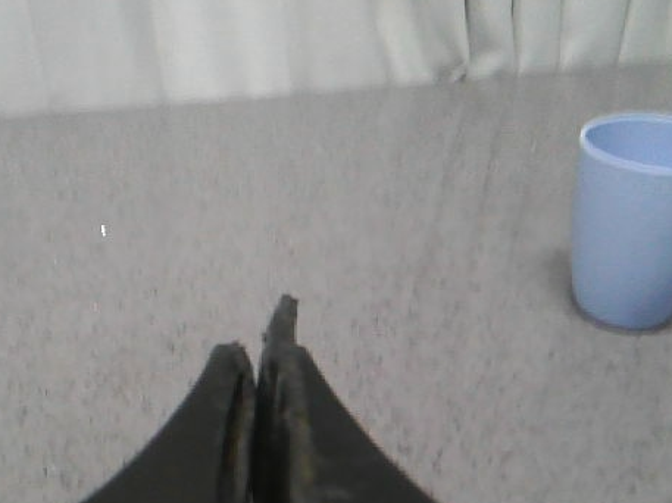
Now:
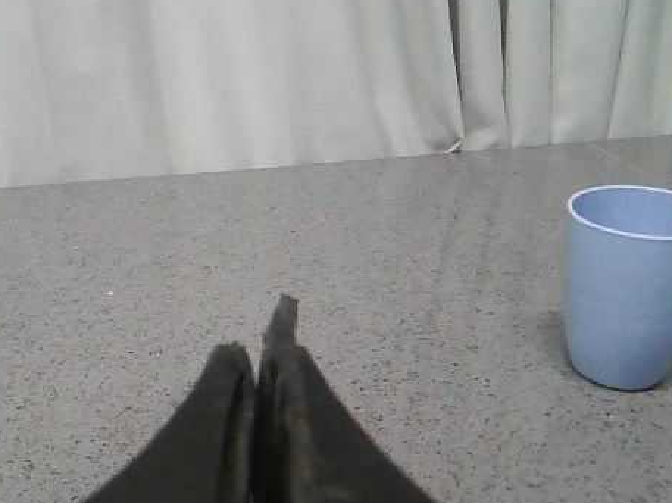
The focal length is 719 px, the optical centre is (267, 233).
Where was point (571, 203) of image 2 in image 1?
[583, 136]
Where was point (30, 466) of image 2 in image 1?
[23, 411]
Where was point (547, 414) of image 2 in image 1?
[550, 355]
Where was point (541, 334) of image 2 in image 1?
[545, 271]
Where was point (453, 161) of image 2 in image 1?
[457, 89]
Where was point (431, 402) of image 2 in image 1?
[432, 343]
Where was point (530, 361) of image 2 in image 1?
[533, 299]
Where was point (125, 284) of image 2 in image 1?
[118, 220]
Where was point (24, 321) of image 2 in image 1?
[15, 259]
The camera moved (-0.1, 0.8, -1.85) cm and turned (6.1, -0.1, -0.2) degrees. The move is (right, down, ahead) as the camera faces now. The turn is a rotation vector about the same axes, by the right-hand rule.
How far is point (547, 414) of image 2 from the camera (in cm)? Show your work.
Same point in image 1: (550, 355)
Lens distortion: small
Corrected for the turn = (550, 355) rotated by (-6.1, 0.1, 0.2) degrees = (558, 437)
Parallax in y = 437 − 414 = 23 px
Pixels from centre = 437 − 233 = 204 px
Depth = (focal length × move down − pixels from centre × move ahead) / parallax = (719 × 0.8 − 204 × (-1.85)) / 23 = (575.2 − (-377.4)) / 23 = 952.6 / 23 = 41.4 cm
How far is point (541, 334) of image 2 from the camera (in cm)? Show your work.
Same point in image 1: (545, 271)
Lens distortion: small
Corrected for the turn = (545, 271) rotated by (-6.1, 0.1, 0.2) degrees = (549, 350)
Parallax in y = 350 − 334 = 16 px
Pixels from centre = 350 − 233 = 117 px
Depth = (focal length × move down − pixels from centre × move ahead) / parallax = (719 × 0.8 − 117 × (-1.85)) / 16 = (575.2 − (-216.45)) / 16 = 791.65 / 16 = 49.5 cm
